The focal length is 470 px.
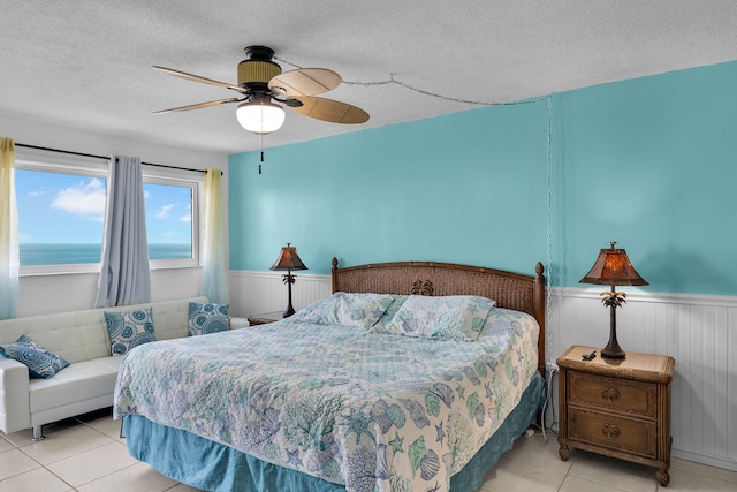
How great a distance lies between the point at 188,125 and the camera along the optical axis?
13.9ft

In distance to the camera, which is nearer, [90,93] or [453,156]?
[90,93]

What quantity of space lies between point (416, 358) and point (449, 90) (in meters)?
1.90

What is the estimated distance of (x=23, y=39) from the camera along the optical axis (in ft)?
8.11

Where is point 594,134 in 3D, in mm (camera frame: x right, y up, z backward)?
(1601, 790, -3311)

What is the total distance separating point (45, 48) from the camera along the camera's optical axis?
8.49ft

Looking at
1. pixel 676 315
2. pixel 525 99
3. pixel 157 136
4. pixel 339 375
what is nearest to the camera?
pixel 339 375

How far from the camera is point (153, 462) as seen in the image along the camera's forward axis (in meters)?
2.77

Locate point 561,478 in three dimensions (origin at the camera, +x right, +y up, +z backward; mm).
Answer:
(1146, -1383, -2781)

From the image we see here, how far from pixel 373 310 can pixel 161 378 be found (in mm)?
1635

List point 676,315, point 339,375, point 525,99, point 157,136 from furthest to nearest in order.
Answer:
1. point 157,136
2. point 525,99
3. point 676,315
4. point 339,375

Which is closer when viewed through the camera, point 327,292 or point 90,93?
point 90,93

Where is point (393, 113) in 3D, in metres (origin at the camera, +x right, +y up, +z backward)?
(0.21, 1.12, -3.95)

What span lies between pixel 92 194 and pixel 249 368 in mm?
3127

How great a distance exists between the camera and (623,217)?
3199mm

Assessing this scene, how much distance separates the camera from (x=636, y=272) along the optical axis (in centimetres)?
293

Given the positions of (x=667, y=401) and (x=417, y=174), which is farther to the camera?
(x=417, y=174)

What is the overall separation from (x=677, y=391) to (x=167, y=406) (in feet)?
10.3

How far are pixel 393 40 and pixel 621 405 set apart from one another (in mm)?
2488

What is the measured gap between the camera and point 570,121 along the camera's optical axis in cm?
340

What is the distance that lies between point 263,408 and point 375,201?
8.53 ft

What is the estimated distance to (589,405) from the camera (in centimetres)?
291

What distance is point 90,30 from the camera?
238 cm
